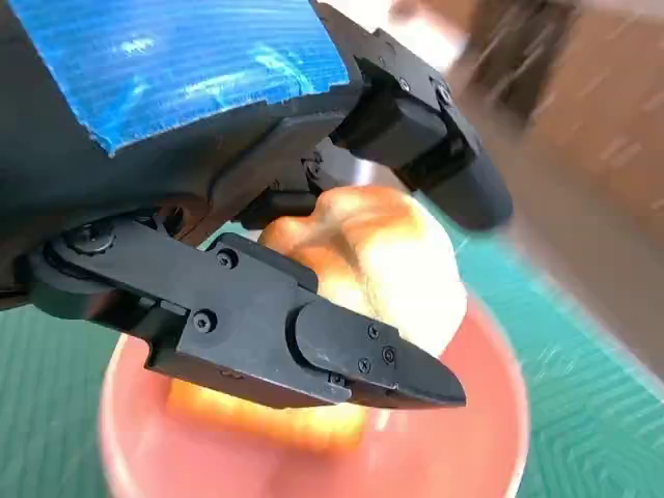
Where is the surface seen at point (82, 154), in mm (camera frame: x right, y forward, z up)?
(-33, 53, 13)

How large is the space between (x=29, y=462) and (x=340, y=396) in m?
0.235

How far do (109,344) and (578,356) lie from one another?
1.188ft

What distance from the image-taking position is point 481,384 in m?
0.219

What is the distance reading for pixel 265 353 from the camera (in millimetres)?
80

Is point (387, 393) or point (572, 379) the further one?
point (572, 379)

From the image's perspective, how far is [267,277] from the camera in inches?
3.16

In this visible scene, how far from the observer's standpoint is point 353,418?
0.211 metres

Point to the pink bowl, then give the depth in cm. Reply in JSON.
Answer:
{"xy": [478, 436], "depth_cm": 20.5}

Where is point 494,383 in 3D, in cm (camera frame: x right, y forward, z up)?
(8.7, 21.4, -7.0)

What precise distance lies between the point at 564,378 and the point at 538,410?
42mm

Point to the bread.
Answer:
[394,260]

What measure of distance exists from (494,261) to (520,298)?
1.92 inches

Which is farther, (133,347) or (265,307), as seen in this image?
(133,347)

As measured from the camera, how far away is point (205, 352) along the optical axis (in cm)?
6.8

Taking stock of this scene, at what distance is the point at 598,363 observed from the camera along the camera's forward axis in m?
0.320

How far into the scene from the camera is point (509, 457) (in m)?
0.184

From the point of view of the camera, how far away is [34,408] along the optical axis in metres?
0.251

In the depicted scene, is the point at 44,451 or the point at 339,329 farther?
the point at 44,451
